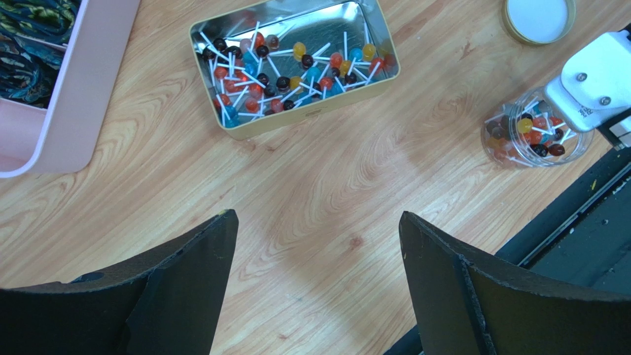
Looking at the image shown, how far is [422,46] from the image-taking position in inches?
14.83

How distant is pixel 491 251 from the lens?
14.56 inches

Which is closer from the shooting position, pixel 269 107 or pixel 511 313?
pixel 511 313

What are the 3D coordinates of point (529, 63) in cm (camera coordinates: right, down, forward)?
(25.3, -14.1, 38.3)

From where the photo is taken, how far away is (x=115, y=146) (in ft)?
1.153

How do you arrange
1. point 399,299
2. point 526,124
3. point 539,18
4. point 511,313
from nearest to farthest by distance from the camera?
point 511,313 < point 526,124 < point 399,299 < point 539,18

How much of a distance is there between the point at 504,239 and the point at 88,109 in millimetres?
470

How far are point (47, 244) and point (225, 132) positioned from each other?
0.226 m

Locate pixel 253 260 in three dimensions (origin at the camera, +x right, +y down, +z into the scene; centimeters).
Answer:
(-7.4, 8.8, 35.3)

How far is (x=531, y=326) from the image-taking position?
5.7cm

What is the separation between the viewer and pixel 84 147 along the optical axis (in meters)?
0.325

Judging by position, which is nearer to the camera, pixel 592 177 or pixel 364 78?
pixel 364 78

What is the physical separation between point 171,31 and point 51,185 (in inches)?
8.46

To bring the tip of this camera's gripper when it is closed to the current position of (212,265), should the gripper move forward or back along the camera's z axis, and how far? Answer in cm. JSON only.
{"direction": "back", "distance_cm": 3.4}

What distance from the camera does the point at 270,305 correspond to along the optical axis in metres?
0.352

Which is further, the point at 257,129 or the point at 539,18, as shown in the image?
the point at 539,18

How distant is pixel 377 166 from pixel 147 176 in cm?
25.8

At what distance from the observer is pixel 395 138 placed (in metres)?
0.369

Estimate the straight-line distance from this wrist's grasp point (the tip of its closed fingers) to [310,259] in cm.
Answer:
21.9

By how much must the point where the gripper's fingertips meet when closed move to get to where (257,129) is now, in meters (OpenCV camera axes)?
(-0.066, -0.073, 0.190)

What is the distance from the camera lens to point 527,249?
1.267ft

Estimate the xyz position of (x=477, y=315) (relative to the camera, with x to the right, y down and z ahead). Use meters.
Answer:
(0.038, 0.033, 0.077)

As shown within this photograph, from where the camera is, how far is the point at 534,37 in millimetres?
382

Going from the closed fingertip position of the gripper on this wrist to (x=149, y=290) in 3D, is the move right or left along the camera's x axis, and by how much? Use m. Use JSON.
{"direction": "left", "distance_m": 0.039}

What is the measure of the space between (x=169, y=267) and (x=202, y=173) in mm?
288

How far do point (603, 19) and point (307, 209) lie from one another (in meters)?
0.431

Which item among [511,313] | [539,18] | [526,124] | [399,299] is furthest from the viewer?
[539,18]
